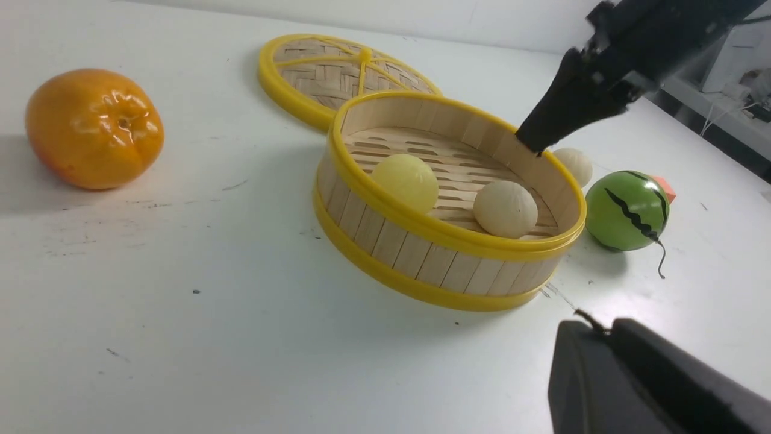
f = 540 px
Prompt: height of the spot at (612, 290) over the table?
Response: It's 0 mm up.

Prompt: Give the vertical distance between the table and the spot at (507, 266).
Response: Its height is 46 mm.

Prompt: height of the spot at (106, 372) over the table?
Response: It's 0 mm up.

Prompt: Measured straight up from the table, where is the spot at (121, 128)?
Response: It's 54 mm up.

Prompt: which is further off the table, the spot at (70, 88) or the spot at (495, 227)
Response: The spot at (70, 88) is higher.

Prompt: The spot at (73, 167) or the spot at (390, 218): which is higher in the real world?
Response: The spot at (390, 218) is higher.

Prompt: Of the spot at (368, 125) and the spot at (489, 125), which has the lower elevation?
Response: It's the spot at (368, 125).

